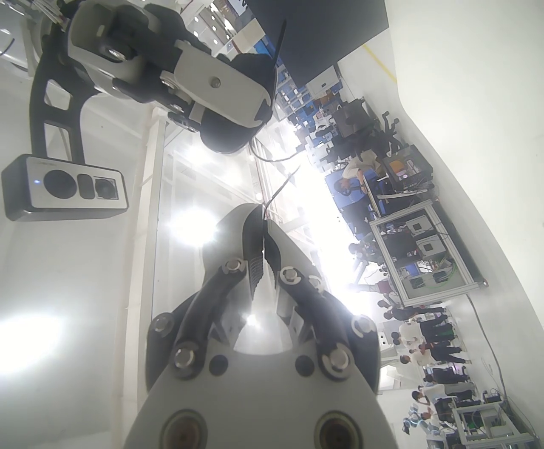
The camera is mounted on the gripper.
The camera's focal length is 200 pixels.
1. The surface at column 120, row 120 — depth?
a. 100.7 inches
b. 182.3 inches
b.
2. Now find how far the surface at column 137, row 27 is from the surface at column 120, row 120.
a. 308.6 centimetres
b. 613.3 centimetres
b.
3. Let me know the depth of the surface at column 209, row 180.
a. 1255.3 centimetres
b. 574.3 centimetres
b.
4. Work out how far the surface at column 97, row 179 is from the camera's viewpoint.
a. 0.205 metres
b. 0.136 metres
b.
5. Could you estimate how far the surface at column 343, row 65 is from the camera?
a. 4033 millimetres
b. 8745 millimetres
a.
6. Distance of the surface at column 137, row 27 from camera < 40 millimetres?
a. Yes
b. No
b.
